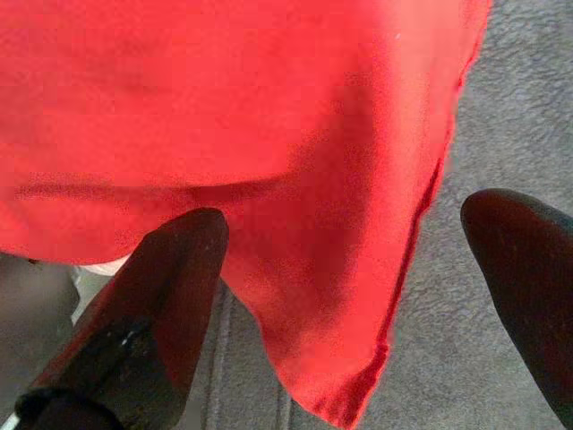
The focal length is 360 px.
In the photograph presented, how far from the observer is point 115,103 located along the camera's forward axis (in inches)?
3.40

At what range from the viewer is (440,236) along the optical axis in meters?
0.123

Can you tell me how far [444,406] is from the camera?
0.130 metres

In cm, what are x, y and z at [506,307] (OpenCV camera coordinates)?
(5.1, 2.2, 8.2)

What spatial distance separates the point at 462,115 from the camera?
12.8 cm

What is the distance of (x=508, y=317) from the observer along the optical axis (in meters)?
0.082

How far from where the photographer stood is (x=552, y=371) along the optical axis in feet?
0.225

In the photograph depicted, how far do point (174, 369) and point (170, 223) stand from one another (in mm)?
32

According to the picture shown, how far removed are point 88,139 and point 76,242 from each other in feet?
0.124

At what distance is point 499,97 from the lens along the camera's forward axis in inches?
5.24

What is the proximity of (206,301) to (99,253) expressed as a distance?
0.166 feet

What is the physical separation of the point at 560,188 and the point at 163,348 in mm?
162

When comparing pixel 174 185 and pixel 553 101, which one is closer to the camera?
pixel 174 185

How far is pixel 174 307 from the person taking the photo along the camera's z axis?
0.064 m

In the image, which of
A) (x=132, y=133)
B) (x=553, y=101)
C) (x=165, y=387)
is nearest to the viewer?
(x=165, y=387)

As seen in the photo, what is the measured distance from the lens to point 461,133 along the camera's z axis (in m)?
0.127

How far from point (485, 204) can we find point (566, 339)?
3.5 centimetres

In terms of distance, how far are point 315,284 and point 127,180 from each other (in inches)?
2.39

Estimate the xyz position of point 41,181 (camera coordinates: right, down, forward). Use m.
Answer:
(-0.065, -0.008, 0.096)

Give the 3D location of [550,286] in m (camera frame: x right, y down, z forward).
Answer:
(0.052, 0.015, 0.069)

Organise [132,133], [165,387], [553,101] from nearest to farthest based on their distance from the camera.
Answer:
[165,387]
[132,133]
[553,101]

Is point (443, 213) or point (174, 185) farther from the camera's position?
point (443, 213)

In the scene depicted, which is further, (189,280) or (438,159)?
(438,159)
